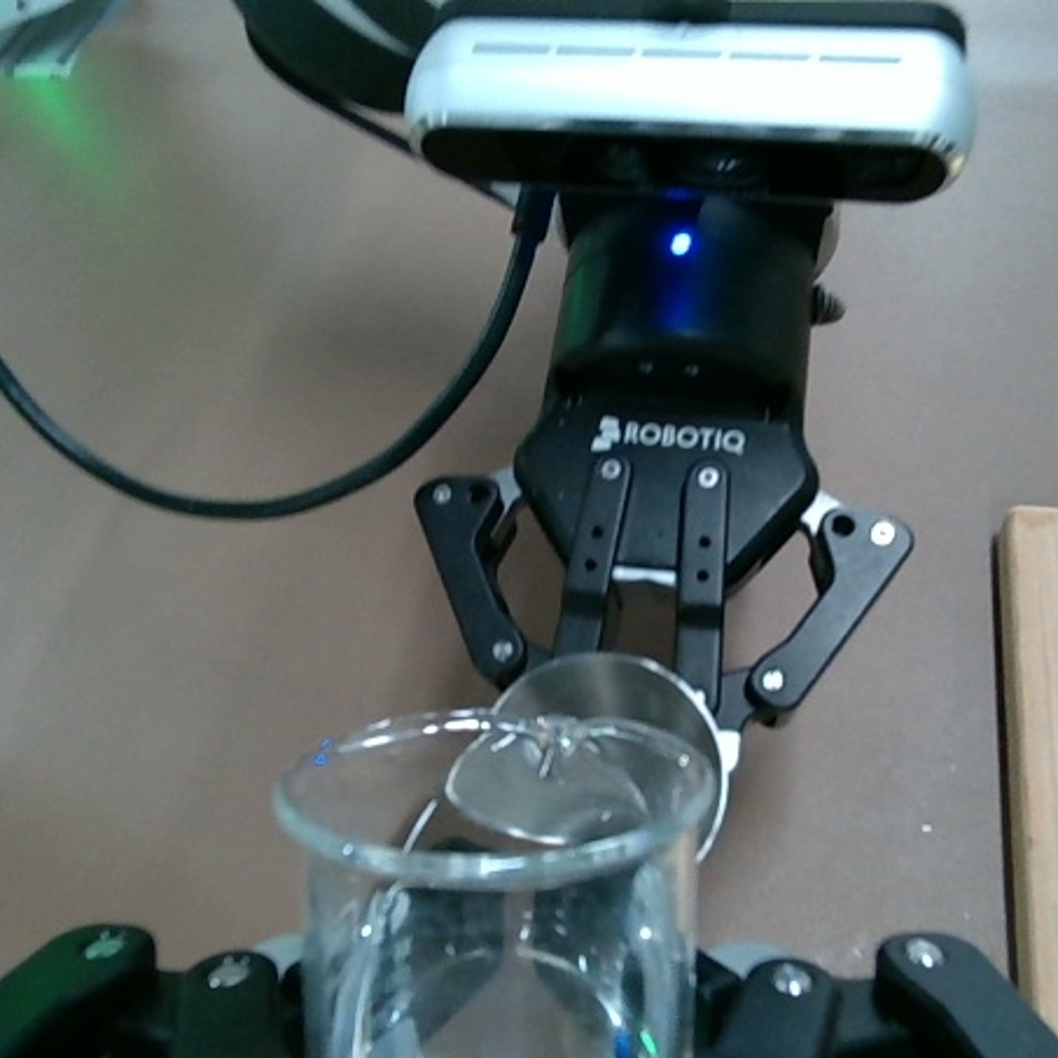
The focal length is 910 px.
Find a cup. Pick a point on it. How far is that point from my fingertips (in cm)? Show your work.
Where the fingertips would meet: at (537, 893), depth ≈ 16.4 cm
Cup: at (500, 956), depth ≈ 11.1 cm
Forward = object depth - fingertip depth = 11.1 - 16.4 = -5.3 cm
Right of the fingertips ≈ -0.1 cm
Down from the fingertips ≈ -1.1 cm
Total distance = √(forward² + right² + down²) = √((-5.3)² + (-0.1)² + (-1.1)²) = 5.4 cm
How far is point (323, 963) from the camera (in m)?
0.112
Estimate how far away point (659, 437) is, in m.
0.213
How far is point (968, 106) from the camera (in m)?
0.157
